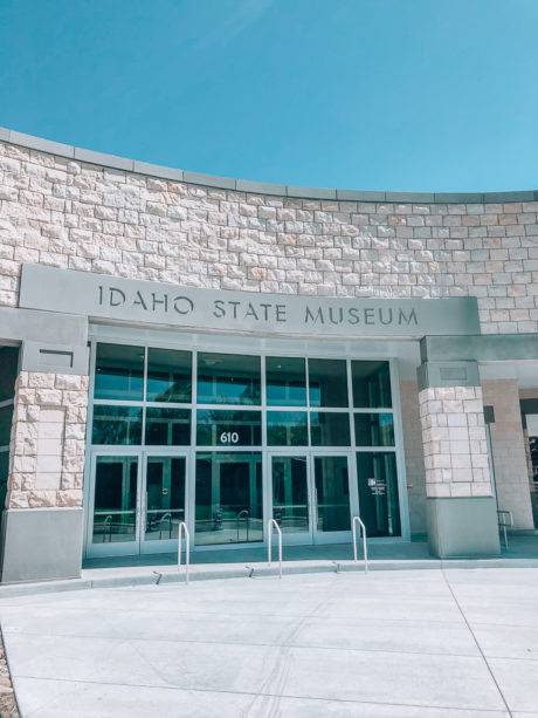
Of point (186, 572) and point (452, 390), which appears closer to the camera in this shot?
point (186, 572)

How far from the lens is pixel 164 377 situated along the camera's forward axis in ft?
41.1

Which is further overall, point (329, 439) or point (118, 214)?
point (329, 439)

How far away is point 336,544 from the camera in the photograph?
1300 centimetres

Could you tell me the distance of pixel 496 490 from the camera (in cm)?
1436

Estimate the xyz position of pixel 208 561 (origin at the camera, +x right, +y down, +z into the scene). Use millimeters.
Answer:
(-1138, 3824, 10609)

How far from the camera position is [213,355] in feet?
42.1

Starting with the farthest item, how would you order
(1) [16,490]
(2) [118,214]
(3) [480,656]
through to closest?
(2) [118,214], (1) [16,490], (3) [480,656]

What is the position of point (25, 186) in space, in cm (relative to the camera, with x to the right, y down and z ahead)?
(-425, -300, 979)

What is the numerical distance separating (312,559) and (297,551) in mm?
1235

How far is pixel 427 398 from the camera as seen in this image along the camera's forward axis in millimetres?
11422

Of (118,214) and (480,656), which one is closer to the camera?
(480,656)

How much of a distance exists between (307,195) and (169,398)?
532cm

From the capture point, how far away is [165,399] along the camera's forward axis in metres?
12.4

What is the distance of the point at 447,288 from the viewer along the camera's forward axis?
1183cm

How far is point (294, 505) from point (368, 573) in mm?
3342

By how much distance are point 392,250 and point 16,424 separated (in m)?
8.01

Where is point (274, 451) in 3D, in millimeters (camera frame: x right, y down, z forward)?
(121, 2125, 12906)

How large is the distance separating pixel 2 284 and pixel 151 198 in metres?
3.24

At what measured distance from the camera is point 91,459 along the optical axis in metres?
11.5

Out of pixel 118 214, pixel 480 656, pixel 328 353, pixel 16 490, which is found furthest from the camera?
pixel 328 353

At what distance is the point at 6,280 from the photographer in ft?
30.5

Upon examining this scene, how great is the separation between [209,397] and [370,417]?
156 inches
